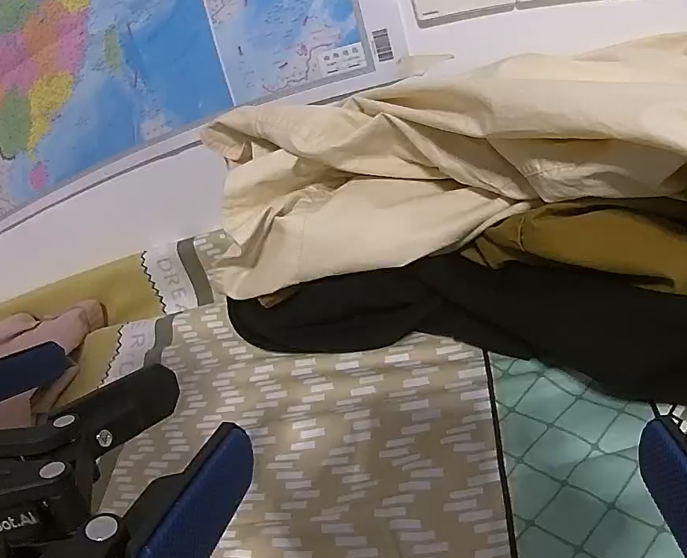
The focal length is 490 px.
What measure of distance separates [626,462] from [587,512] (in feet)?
0.098

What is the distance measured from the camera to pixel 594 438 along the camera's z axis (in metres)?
0.189

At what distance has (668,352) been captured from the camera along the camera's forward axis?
0.166m

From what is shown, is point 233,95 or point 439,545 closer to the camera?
point 439,545

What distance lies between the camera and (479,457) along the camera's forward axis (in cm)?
21.1

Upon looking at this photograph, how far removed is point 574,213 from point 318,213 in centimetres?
12.9

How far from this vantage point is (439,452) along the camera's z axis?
225 millimetres

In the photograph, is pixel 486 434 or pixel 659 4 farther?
pixel 659 4

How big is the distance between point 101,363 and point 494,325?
14.88 inches

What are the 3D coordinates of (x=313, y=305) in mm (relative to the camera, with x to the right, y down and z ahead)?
(-18, 15, 288)

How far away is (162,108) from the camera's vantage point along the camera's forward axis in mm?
423

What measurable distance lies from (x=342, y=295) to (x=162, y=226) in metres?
0.288

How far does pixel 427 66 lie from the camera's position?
1.161 feet

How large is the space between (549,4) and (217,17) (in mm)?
282

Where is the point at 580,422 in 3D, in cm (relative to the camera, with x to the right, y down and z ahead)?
(10.9, 6.8, 20.0)

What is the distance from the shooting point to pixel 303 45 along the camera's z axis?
37.1 cm

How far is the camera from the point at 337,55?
1.200ft

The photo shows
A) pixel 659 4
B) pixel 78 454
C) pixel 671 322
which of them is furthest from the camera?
pixel 659 4

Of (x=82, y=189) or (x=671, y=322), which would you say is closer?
(x=671, y=322)

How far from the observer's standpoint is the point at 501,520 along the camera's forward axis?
178mm

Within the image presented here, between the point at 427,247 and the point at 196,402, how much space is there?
210 millimetres

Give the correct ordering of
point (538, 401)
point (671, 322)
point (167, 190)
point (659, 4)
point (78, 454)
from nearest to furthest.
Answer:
point (78, 454), point (671, 322), point (538, 401), point (659, 4), point (167, 190)

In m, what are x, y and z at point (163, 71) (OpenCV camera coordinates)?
(-0.178, -0.192, 0.405)
